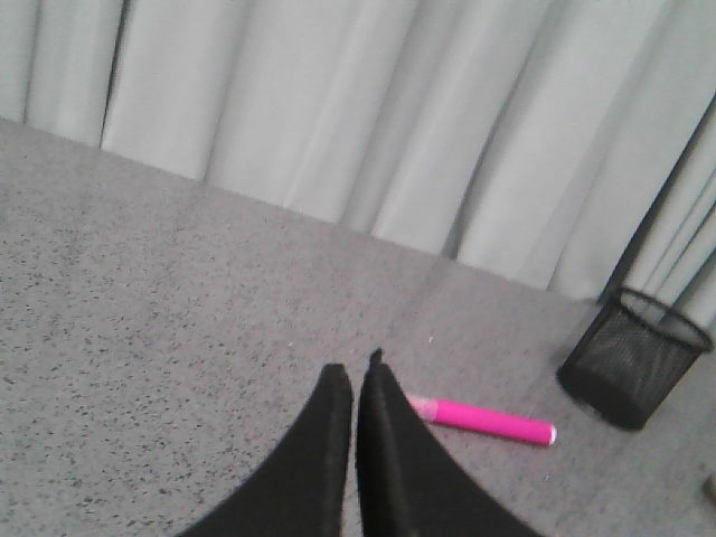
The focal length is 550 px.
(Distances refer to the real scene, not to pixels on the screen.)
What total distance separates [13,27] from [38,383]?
1.260 feet

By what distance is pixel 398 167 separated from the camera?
627 mm

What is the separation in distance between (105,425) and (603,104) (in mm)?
552

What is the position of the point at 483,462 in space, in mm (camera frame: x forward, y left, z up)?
(371, -84, -144)

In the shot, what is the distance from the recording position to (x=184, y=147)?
57.8cm

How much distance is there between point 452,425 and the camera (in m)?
0.389

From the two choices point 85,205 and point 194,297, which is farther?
point 85,205

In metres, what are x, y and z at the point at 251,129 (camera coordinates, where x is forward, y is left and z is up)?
(0.604, 0.118, 0.128)

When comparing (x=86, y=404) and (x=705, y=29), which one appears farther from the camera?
(x=705, y=29)

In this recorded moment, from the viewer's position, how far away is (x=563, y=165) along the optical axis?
62.5 centimetres

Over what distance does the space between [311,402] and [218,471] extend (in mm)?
219

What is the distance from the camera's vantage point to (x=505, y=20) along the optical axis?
545mm

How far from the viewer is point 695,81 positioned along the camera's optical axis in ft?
2.043

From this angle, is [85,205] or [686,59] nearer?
[85,205]

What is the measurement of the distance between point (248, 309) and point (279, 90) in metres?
0.269

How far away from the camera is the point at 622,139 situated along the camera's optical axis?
661mm

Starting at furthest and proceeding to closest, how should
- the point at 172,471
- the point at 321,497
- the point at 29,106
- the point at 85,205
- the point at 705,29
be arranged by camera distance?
the point at 705,29, the point at 29,106, the point at 85,205, the point at 172,471, the point at 321,497

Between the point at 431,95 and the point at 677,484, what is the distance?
41.7 cm

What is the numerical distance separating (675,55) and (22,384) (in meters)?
0.682

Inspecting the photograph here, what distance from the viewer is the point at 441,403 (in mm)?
387

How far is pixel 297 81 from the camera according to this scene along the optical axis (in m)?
0.577

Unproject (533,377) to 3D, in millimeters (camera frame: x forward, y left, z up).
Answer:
(492, -155, -117)

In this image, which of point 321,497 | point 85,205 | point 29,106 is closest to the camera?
point 321,497
